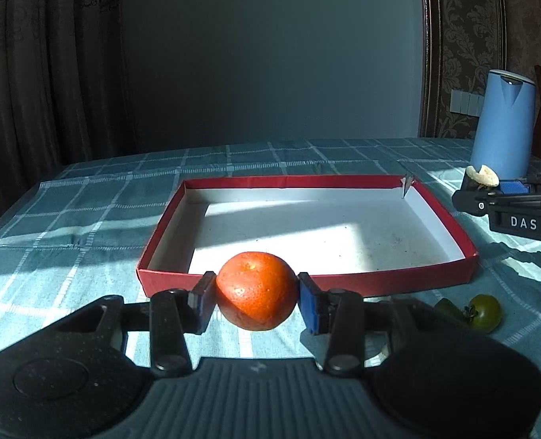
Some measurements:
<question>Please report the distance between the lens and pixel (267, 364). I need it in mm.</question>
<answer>Roughly 62mm</answer>
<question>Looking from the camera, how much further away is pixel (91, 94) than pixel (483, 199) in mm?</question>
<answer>Roughly 733mm</answer>
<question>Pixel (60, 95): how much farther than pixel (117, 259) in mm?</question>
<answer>Roughly 428mm</answer>
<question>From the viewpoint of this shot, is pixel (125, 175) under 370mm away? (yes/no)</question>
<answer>No</answer>
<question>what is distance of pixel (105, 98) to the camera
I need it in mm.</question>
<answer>Roughly 980mm</answer>
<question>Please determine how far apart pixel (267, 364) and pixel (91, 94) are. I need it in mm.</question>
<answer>Roughly 1208mm</answer>
